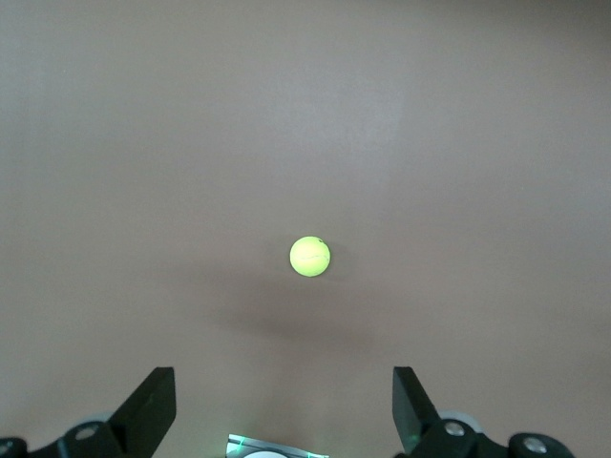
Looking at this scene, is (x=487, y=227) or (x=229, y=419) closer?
(x=487, y=227)

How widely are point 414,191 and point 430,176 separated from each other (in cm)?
3.5

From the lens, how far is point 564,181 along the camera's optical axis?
0.60m

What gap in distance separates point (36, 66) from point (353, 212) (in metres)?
0.59

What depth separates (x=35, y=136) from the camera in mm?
640

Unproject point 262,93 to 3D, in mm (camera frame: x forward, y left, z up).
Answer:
(609, 77, 230)

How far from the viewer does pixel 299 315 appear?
658 mm

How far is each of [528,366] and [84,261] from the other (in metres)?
0.81

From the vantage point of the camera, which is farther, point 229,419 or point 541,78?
point 229,419

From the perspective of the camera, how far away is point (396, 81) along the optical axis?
1.952 ft

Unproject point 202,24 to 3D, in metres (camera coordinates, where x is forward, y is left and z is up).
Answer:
(0.599, 0.172, 0.341)

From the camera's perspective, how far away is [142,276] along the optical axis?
0.66 meters

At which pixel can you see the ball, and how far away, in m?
(311, 257), 0.593 m

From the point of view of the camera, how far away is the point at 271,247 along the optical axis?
25.36 inches

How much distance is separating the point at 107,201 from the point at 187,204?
145 millimetres

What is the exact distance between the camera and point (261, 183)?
2.067 ft

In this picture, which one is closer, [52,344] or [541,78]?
[541,78]

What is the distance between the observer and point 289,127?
2.015ft
